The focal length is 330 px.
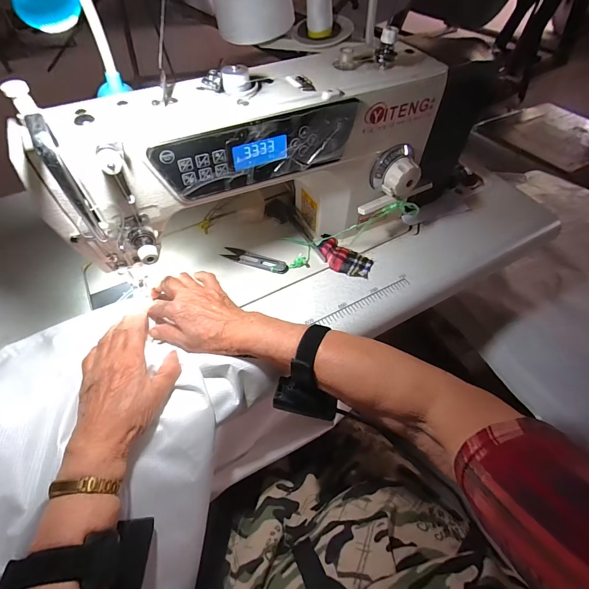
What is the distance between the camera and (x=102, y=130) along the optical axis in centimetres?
26.7

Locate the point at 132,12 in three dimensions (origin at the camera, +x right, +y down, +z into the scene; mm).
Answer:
(-794, -1381, 1614)

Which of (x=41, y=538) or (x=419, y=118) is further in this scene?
(x=419, y=118)

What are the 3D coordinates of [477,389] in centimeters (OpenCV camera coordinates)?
(15.3, 7.9, 27.5)

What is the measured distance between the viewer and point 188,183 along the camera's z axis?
307 mm

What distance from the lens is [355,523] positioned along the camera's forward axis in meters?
0.37

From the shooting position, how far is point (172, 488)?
334 millimetres

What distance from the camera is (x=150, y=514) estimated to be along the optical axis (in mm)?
325

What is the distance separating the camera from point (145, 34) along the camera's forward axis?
168.9cm

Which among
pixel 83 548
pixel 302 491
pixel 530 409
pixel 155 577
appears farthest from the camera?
pixel 530 409

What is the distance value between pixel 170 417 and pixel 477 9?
6.764ft

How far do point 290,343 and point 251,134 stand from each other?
7.90 inches

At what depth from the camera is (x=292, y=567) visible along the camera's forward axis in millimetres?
338

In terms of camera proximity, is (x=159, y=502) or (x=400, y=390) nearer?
(x=400, y=390)

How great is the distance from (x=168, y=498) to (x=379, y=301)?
12.73 inches

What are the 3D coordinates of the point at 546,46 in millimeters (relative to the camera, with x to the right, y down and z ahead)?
(1388, -1367, 1812)

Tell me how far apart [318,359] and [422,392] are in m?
0.10

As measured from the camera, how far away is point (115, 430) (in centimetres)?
30.1

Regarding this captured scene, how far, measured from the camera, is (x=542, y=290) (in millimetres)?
608

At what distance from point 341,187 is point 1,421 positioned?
43.7 centimetres

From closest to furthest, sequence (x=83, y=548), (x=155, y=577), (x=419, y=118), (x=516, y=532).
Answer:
1. (x=516, y=532)
2. (x=83, y=548)
3. (x=155, y=577)
4. (x=419, y=118)

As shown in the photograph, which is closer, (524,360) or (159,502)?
(159,502)

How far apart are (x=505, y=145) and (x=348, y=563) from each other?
4.508ft
